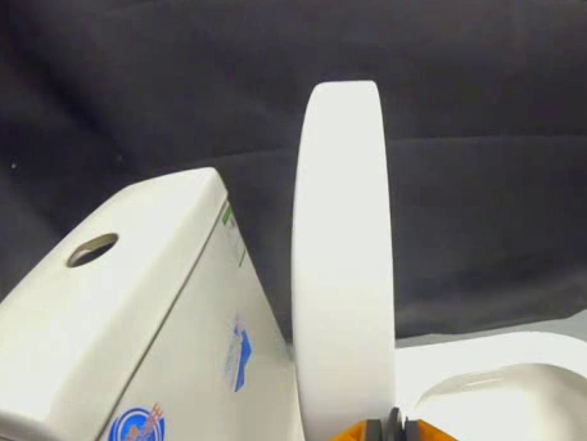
Prompt: Quick sanity check: the spot at pixel (346, 297) more than 300 mm out from the camera? Return a boolean.
Response: False

Prompt: Does the spot at pixel (488, 314) lie beyond 800 mm of the camera? Return a boolean.
Response: True

Prompt: Calculate the distance from the spot at pixel (346, 297) to the spot at pixel (39, 151). Tell me briefly.
Response: Roughly 976 mm in a straight line.

